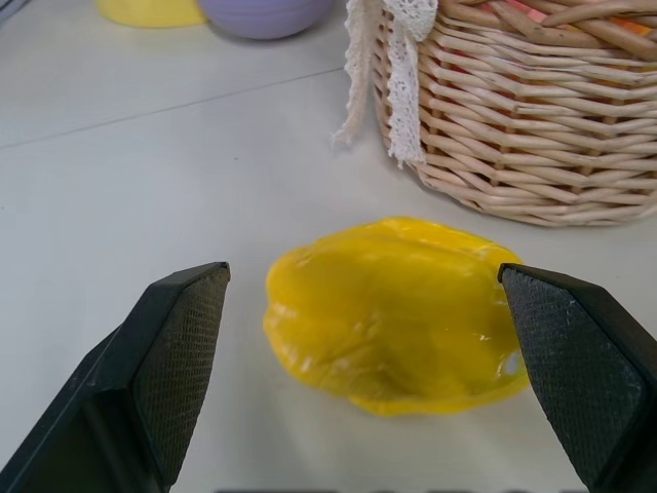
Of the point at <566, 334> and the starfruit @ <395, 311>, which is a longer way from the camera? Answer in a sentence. When the point at <566, 334> and the starfruit @ <395, 311> are compared by camera distance, the farther is the starfruit @ <395, 311>.
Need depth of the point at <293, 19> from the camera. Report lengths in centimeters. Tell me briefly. The point at <293, 19> sits 31.7 centimeters from the camera.
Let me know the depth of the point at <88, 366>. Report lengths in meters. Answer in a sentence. The point at <88, 366> lies at roughly 0.062 meters from the camera.
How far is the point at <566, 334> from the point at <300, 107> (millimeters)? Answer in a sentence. The real-world distance between the point at <566, 334> and the point at <300, 107> is approximately 245 millimeters.
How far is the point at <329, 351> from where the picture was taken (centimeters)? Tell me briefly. The point at <329, 351> sits 12.7 centimeters from the camera.
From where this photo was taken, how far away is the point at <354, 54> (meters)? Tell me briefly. The point at <354, 54> sits 0.198 meters from the camera.
